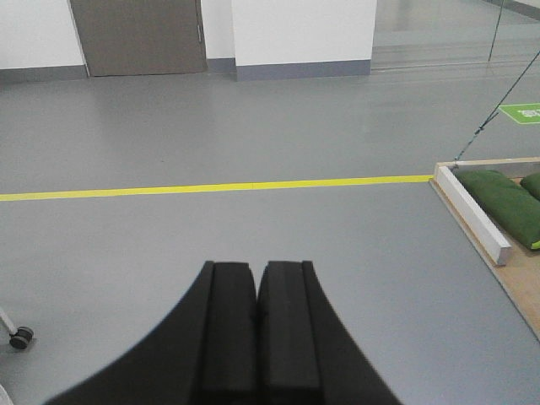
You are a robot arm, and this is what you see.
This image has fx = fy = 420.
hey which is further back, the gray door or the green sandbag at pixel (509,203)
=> gray door
